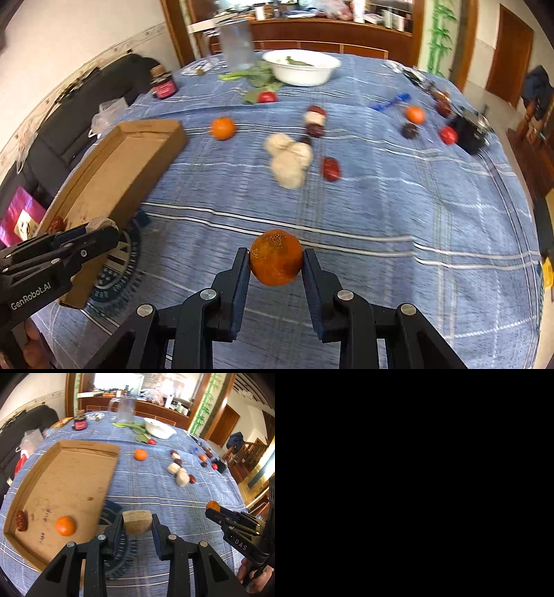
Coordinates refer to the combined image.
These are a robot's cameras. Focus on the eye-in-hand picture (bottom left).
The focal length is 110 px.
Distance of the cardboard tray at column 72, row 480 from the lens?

0.204 meters

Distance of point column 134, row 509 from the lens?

0.200 meters

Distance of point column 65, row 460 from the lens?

0.233 meters

